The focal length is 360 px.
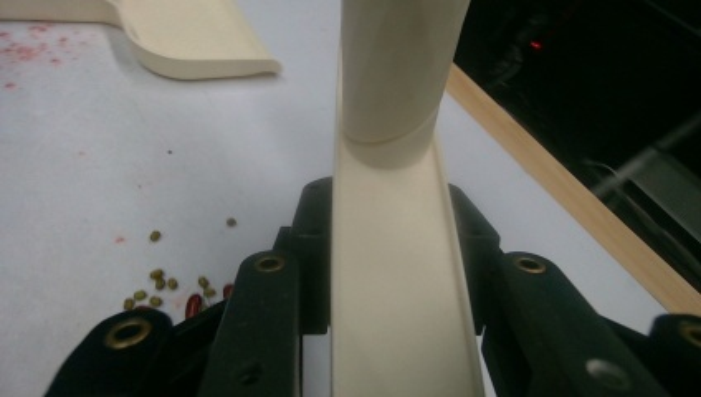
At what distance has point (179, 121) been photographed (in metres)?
0.233

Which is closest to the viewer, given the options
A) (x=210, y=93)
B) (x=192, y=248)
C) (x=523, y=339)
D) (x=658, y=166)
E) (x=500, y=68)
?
(x=523, y=339)

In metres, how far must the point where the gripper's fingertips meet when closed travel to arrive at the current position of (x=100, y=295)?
0.132

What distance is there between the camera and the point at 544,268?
70 millimetres

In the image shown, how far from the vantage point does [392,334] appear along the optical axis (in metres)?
0.069

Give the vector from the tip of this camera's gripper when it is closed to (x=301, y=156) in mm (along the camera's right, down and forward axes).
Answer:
(-42, -36, 137)

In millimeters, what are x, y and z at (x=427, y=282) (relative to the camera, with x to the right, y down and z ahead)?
(16, 18, 75)

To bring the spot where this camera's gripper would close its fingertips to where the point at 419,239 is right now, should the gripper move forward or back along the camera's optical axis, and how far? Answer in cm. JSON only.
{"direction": "back", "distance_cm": 3.2}

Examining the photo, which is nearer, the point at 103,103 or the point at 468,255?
the point at 468,255

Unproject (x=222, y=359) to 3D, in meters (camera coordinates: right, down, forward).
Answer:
(-0.018, 0.023, 0.050)

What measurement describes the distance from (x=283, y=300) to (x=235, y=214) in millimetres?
152

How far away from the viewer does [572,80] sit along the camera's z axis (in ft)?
4.987

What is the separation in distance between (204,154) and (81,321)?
11.0 cm

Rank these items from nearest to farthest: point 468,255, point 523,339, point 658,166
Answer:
point 523,339
point 468,255
point 658,166

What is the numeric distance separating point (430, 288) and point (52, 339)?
0.156 meters

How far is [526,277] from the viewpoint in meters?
0.068

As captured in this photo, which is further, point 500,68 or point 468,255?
point 500,68

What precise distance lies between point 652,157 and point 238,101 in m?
1.536

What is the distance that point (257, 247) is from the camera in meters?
0.196

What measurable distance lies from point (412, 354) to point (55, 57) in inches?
11.35

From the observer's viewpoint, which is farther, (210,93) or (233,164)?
(210,93)

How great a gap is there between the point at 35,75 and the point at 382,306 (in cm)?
26.5

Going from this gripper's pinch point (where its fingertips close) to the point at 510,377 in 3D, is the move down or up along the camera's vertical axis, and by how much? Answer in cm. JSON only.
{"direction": "down", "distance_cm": 2.6}

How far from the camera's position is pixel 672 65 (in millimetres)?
1215

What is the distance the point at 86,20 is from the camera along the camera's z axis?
258 mm

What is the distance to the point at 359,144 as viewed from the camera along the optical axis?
94 millimetres

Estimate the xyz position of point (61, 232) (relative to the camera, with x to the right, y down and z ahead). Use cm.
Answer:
(-13.6, 1.6, 16.8)
